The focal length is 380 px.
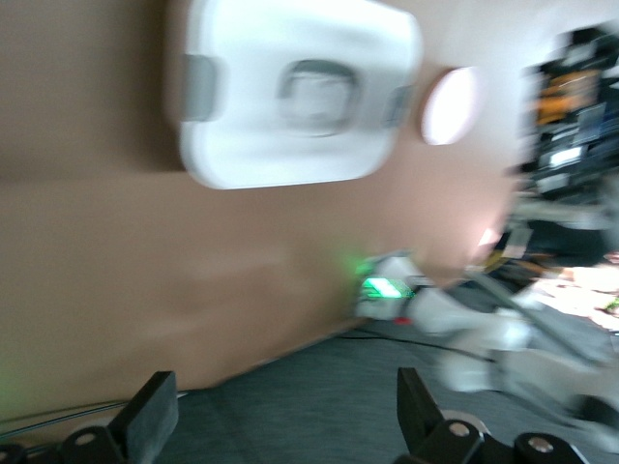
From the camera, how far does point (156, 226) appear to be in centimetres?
61.3

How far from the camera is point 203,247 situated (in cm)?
69.6

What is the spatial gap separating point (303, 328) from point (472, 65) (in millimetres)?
814

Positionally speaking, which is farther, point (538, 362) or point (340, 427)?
point (340, 427)

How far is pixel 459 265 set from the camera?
1.60 meters

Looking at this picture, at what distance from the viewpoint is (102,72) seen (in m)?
0.46

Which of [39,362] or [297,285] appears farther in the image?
[297,285]

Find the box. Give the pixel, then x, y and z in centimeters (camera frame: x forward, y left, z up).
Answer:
(290, 145), at (50.0, 2.9, 12.1)

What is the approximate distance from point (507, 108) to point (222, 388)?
1136mm

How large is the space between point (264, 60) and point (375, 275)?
2.586 feet

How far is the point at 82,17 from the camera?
1.374 feet

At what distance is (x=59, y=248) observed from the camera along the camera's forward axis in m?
0.54

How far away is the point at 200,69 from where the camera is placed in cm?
37.7

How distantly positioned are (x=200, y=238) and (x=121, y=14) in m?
0.36

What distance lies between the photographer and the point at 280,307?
0.95m

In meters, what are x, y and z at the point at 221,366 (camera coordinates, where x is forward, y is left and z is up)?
(0.927, 0.225, -0.325)

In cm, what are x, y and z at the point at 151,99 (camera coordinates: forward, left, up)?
(50.6, 21.9, 18.6)

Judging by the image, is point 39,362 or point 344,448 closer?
point 39,362
